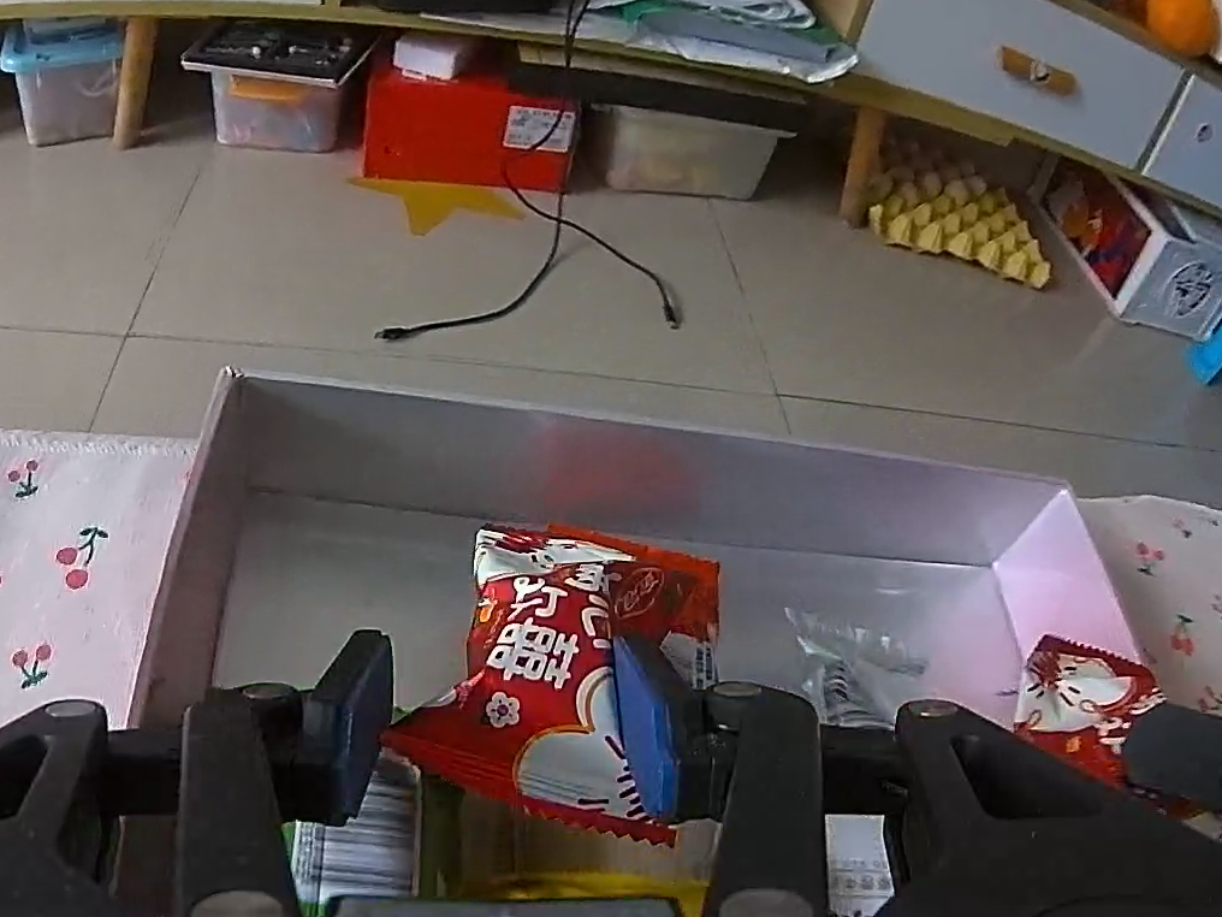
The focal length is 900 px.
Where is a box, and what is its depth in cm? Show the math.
Position in the image: (470, 128)
Endpoints: (366, 114), (575, 133)
Size in the image = √((575 - 366)² + (133 - 114)²) = 210 px
Real size ≈ 22.2 cm
Distance from the camera = focal length × real size / size in the image = 900 × 22.2 / 210 = 95.1 cm
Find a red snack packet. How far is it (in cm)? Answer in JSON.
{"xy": [531, 731], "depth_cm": 13.6}
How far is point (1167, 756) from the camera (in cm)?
11.3
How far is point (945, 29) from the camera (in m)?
0.804
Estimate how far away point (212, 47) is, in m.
0.835
